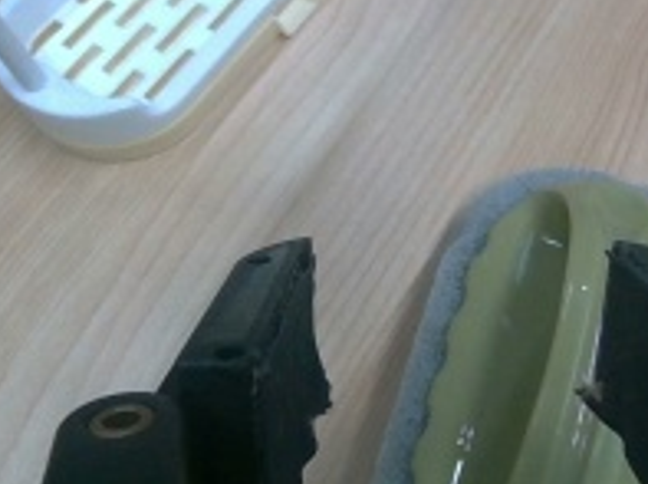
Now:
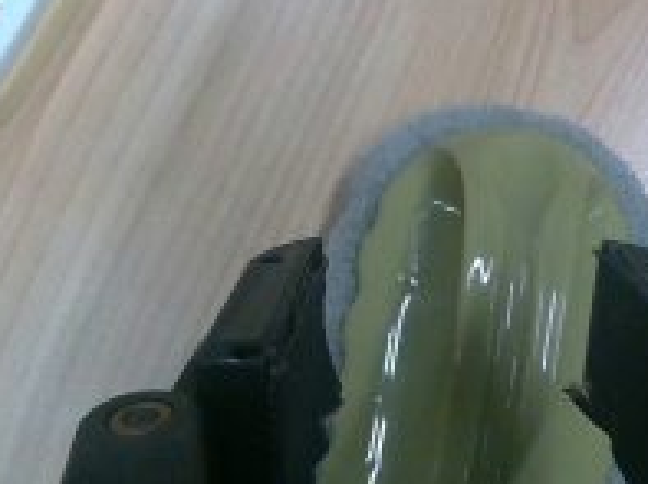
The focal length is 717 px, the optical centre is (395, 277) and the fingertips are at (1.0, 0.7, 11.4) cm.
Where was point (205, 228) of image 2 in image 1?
[329, 248]
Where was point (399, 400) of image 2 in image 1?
[492, 398]
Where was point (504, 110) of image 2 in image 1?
[600, 174]
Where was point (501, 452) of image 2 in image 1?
[579, 460]
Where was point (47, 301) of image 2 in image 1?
[186, 289]
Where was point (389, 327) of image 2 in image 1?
[491, 336]
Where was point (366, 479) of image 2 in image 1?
[454, 463]
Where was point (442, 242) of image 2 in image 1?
[544, 269]
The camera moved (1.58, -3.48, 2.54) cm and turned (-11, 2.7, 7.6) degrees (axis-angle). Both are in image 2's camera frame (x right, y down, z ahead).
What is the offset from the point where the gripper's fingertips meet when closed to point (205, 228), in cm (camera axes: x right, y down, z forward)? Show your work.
Same point in image 1: (329, 248)
Lens distortion: small
Corrected for the turn = (329, 248) rotated by (11, -2.7, -7.6) degrees = (280, 119)
Parallax in y = 119 - 228 = -109 px
Pixels from centre = 119 - 277 = -158 px
Depth = (focal length × move down - pixels from centre × move ahead) / parallax = (717 × (-3.48) - (-158) × 2.54) / (-109) = (-2495.16 - (-401.32)) / (-109) = -2093.84 / (-109) = 19.2 cm
Right of the camera = (x - centre x) × depth / focal length = (205 - 395) × 19.2 / 717 = -5.1 cm
Down from the camera = (y - centre y) × depth / focal length = (228 - 277) × 19.2 / 717 = -1.3 cm
Offset = (right, down, depth) - fingertips = (-5.1, -1.3, 19.2) - (1.0, 0.7, 11.4) = (-6.1, -2.0, 7.8) cm
If I closed now, would that point be between the fingertips? no
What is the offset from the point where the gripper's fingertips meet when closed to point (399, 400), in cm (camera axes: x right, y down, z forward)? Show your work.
Same point in image 1: (492, 398)
Lens distortion: small
Corrected for the turn = (492, 398) rotated by (11, -2.7, -7.6) degrees = (463, 248)
Parallax in y = 248 - 400 = -152 px
Pixels from centre = 248 - 277 = -29 px
Depth = (focal length × move down - pixels from centre × move ahead) / parallax = (717 × (-3.48) - (-29) × 2.54) / (-152) = (-2495.16 - (-73.66)) / (-152) = -2421.5 / (-152) = 15.9 cm
Right of the camera = (x - centre x) × depth / focal length = (399 - 395) × 15.9 / 717 = 0.1 cm
Down from the camera = (y - centre y) × depth / focal length = (400 - 277) × 15.9 / 717 = 2.7 cm
Offset = (right, down, depth) - fingertips = (0.1, 2.7, 15.9) - (1.0, 0.7, 11.4) = (-0.9, 2.0, 4.5) cm
If I closed now, would that point be between the fingertips? no
